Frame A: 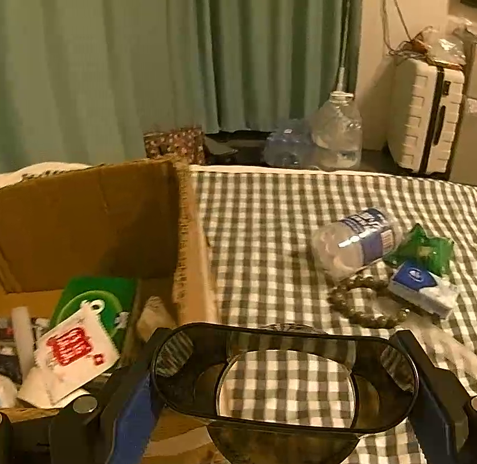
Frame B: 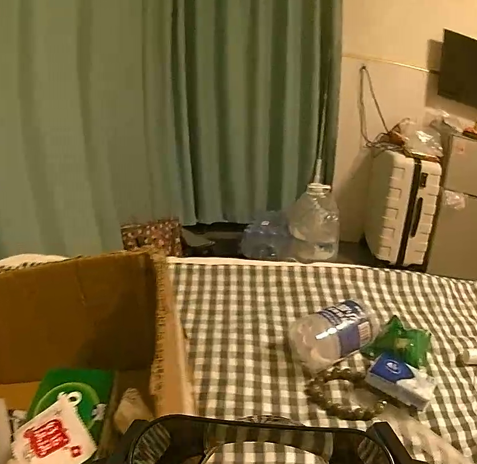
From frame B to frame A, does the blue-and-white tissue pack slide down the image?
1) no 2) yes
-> 1) no
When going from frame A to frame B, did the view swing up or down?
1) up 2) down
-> 1) up
